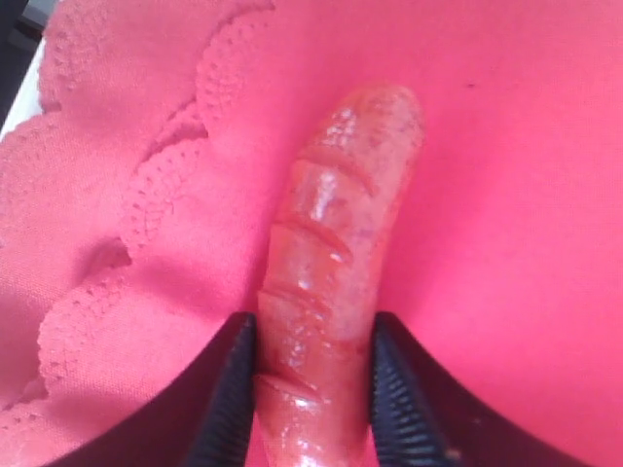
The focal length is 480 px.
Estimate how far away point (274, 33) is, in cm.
12.1
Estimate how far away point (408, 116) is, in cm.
10.6
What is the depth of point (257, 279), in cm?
12.2
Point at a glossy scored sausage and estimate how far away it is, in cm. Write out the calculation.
Position in the image: (351, 174)
Endpoints: (268, 263), (378, 284)
Span in the image = sqrt((378 - 268)^2 + (284 - 263)^2) = 112 px
Physical span: about 2.5 cm
Depth = focal length * physical span / span in the image = 480 * 2.5 / 112 = 10.7 cm
